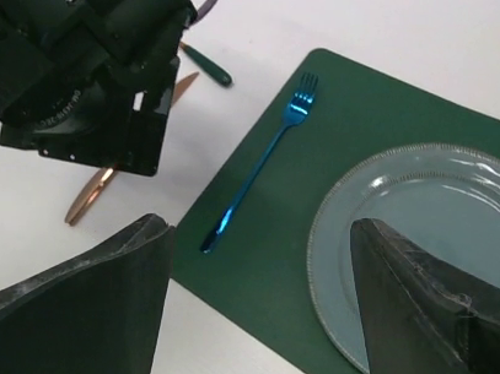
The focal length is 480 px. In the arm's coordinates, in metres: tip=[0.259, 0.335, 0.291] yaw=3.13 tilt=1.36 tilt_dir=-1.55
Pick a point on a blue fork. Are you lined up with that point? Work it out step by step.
Blue fork: at (300, 104)
Spot straight below the gripper: (315, 350)
Gap right in the image ~ -0.006 m
Gap up in the image ~ 0.244 m
Image right, in the arm's axes = (cos(yaw), sin(yaw)) = (cos(3.13), sin(3.13)) = (-1.000, 0.012)
Image up, in the arm's axes = (-sin(yaw), cos(yaw)) = (-0.012, -1.000)
Move = gap right * image right + gap up * image up = -0.006 * (-1.000, 0.012) + 0.244 * (-0.012, -1.000) = (0.003, -0.244) m
Target = tip + move = (0.259, 0.335) + (0.003, -0.244) = (0.262, 0.091) m
Distance to move = sqrt(0.003**2 + (-0.244)**2) = 0.244 m
Lined up (within 0.02 m)? 0.244 >= 0.02, so no
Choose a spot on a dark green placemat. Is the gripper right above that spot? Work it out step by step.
Dark green placemat: at (367, 113)
Spot straight below the gripper: (315, 350)
Gap right in the image ~ 0.063 m
Gap up in the image ~ 0.231 m
Image right, in the arm's axes = (cos(yaw), sin(yaw)) = (cos(3.13), sin(3.13)) = (-1.000, 0.012)
Image up, in the arm's axes = (-sin(yaw), cos(yaw)) = (-0.012, -1.000)
Move = gap right * image right + gap up * image up = 0.063 * (-1.000, 0.012) + 0.231 * (-0.012, -1.000) = (-0.066, -0.230) m
Target = tip + move = (0.259, 0.335) + (-0.066, -0.230) = (0.193, 0.105) m
Distance to move = sqrt((-0.066)**2 + (-0.230)**2) = 0.239 m
Lined up (within 0.02 m)? 0.239 >= 0.02, so no
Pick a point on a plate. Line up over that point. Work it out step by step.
Plate: at (461, 202)
Spot straight below the gripper: (315, 350)
Gap right in the image ~ 0.136 m
Gap up in the image ~ 0.122 m
Image right, in the arm's axes = (cos(yaw), sin(yaw)) = (cos(3.13), sin(3.13)) = (-1.000, 0.012)
Image up, in the arm's axes = (-sin(yaw), cos(yaw)) = (-0.012, -1.000)
Move = gap right * image right + gap up * image up = 0.136 * (-1.000, 0.012) + 0.122 * (-0.012, -1.000) = (-0.137, -0.120) m
Target = tip + move = (0.259, 0.335) + (-0.137, -0.120) = (0.122, 0.215) m
Distance to move = sqrt((-0.137)**2 + (-0.120)**2) = 0.182 m
Lined up before the move (within 0.02 m)? 0.182 >= 0.02, so no
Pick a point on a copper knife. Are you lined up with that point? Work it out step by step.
Copper knife: at (97, 183)
Spot straight below the gripper: (315, 350)
Gap right in the image ~ -0.221 m
Gap up in the image ~ 0.168 m
Image right, in the arm's axes = (cos(yaw), sin(yaw)) = (cos(3.13), sin(3.13)) = (-1.000, 0.012)
Image up, in the arm's axes = (-sin(yaw), cos(yaw)) = (-0.012, -1.000)
Move = gap right * image right + gap up * image up = -0.221 * (-1.000, 0.012) + 0.168 * (-0.012, -1.000) = (0.219, -0.171) m
Target = tip + move = (0.259, 0.335) + (0.219, -0.171) = (0.478, 0.164) m
Distance to move = sqrt(0.219**2 + (-0.171)**2) = 0.278 m
Lined up (within 0.02 m)? 0.278 >= 0.02, so no
